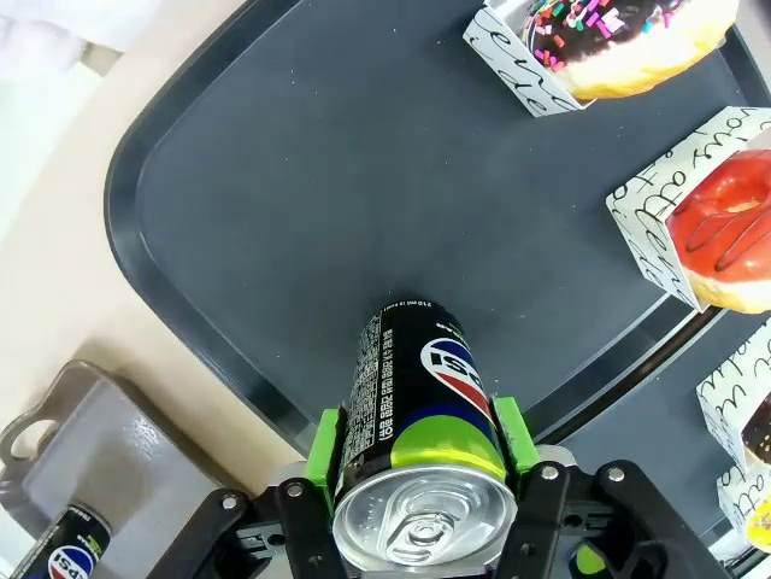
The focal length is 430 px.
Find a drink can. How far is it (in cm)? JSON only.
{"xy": [424, 499], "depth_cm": 9.9}
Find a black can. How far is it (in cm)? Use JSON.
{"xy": [68, 551], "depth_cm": 22.8}
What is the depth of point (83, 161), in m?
0.181
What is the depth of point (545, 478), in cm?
9.4
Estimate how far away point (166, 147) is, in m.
0.178
